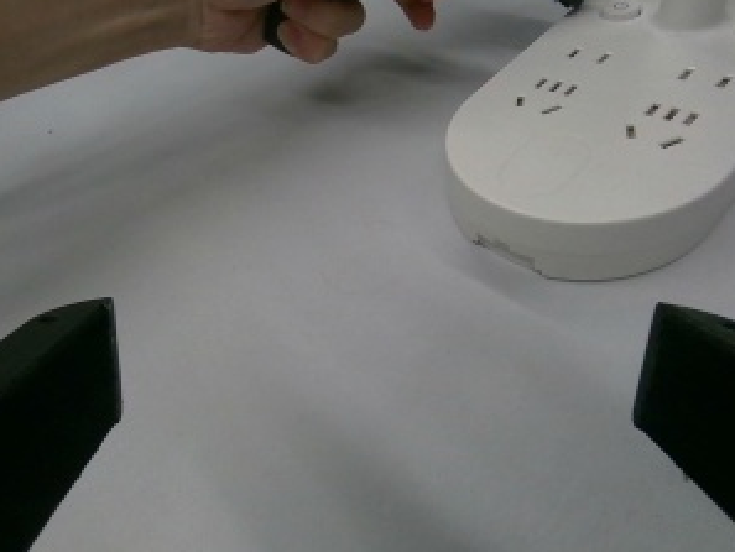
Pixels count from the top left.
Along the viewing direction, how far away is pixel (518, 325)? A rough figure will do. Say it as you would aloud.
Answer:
Nineteen centimetres
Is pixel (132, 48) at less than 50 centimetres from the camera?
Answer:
Yep
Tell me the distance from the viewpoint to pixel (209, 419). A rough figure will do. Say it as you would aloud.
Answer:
Nineteen centimetres
